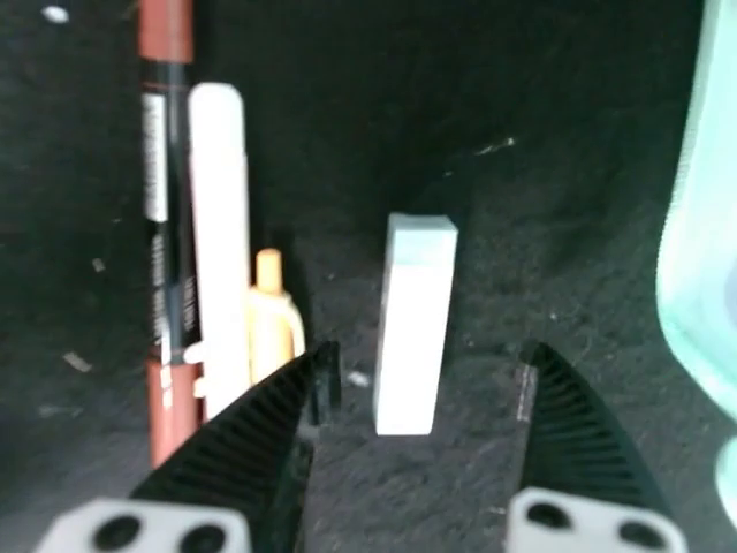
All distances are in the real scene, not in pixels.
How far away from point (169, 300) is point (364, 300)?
5.4 cm

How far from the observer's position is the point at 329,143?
0.136 metres

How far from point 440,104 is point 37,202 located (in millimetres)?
107

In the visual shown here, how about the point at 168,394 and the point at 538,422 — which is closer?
the point at 538,422

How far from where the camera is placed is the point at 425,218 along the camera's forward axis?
14.6cm

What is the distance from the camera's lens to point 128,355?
15.1 centimetres

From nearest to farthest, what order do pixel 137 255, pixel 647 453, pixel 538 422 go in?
pixel 538 422
pixel 137 255
pixel 647 453

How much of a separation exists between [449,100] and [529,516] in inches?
3.99

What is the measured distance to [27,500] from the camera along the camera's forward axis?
0.162 m

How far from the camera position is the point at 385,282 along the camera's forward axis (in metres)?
0.150

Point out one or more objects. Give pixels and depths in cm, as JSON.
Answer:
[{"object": "white pen", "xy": [217, 218], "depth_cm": 13.4}, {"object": "white rectangular eraser block", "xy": [412, 323], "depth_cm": 14.7}, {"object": "yellow pen", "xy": [268, 311], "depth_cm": 14.6}, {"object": "red-brown pen", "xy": [161, 173], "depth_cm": 13.0}]

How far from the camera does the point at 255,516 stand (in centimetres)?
8.1

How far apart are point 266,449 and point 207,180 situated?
0.070 metres

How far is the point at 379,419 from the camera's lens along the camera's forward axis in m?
0.156

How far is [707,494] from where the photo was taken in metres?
0.209

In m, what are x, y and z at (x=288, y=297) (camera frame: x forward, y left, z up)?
(0.147, 0.026, -0.006)

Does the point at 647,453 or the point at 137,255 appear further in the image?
the point at 647,453

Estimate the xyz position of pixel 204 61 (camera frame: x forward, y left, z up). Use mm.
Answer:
(125, 42, 51)
